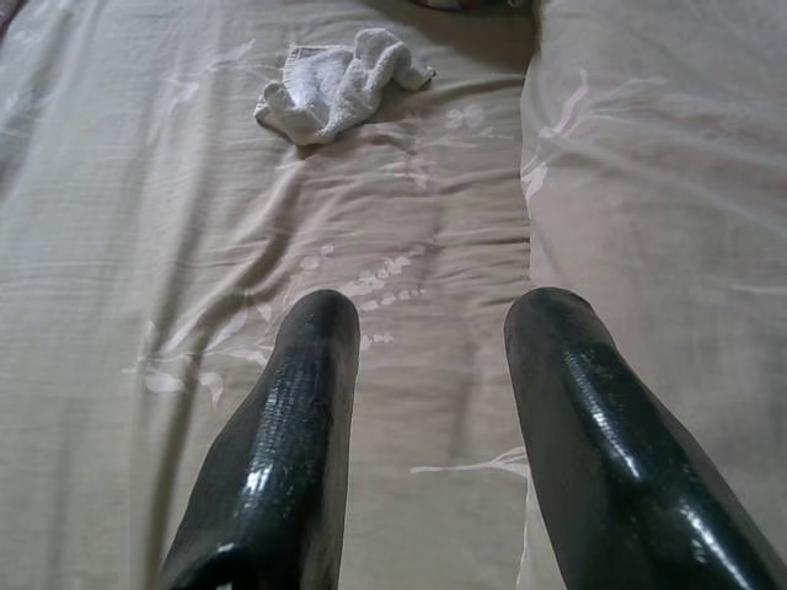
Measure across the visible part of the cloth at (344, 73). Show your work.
Actual size ≈ 18.0 cm
Opposite edges: (262, 125), (400, 40)
Size in the image = √((400 - 262)² + (125 - 40)²) = 162 px
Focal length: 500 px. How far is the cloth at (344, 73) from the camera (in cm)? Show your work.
Distance from the camera = focal length · actual size / size in the image = 500 · 18.0 / 162 = 55.6 cm
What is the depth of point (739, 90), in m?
0.347
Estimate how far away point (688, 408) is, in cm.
23.1
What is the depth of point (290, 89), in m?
0.554
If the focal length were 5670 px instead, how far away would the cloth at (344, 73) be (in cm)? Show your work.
Distance from the camera = focal length · actual size / size in the image = 5670 · 18.0 / 162 = 630.0 cm
